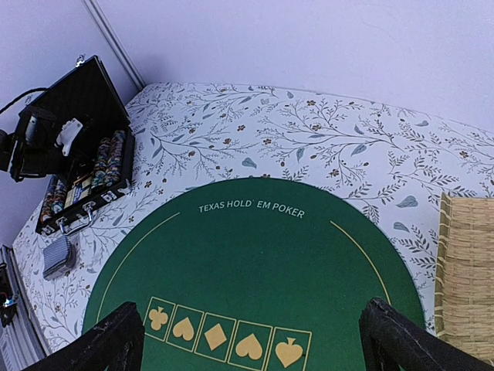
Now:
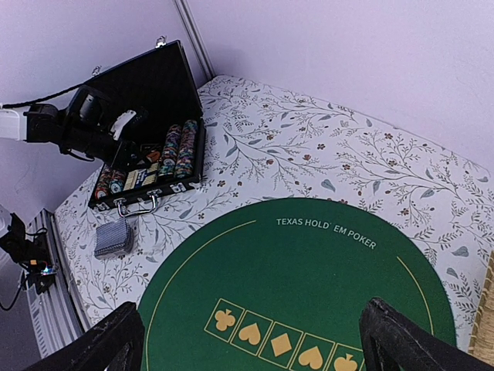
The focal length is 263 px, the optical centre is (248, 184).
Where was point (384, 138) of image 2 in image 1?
[307, 106]
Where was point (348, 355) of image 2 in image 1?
[290, 339]
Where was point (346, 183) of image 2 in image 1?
[267, 157]
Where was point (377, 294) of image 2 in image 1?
[313, 267]
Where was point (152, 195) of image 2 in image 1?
[87, 208]
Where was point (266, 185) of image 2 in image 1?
[189, 176]
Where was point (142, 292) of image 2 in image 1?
[86, 304]
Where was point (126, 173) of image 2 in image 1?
[65, 193]
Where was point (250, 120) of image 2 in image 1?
[174, 119]
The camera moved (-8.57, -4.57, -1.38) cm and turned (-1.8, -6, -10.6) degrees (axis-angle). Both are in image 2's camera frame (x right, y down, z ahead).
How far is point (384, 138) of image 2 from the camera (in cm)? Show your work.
Match in image 1: (307, 106)
Lens distortion: too large to triangulate
Depth ≈ 47.8 cm
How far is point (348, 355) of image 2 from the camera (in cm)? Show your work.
Match in image 1: (290, 339)
Lens distortion: too large to triangulate
Depth ≈ 26.7 cm
